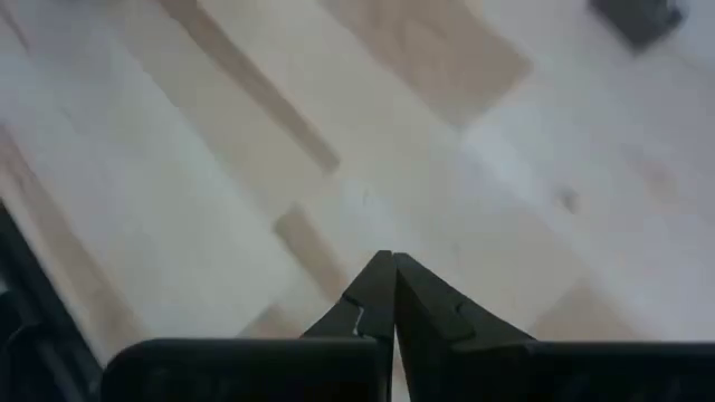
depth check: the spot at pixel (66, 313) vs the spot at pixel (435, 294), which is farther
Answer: The spot at pixel (66, 313).
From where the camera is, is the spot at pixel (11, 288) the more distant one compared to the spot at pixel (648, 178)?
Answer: Yes.
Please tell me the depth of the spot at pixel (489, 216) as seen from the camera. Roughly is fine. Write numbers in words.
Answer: Fifteen centimetres.
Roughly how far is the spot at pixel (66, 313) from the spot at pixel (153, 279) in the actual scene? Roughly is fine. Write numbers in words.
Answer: Five centimetres.
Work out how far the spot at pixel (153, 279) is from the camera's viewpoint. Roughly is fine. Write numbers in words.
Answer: Seventeen centimetres.
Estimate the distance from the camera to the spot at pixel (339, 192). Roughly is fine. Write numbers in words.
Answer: Sixteen centimetres.
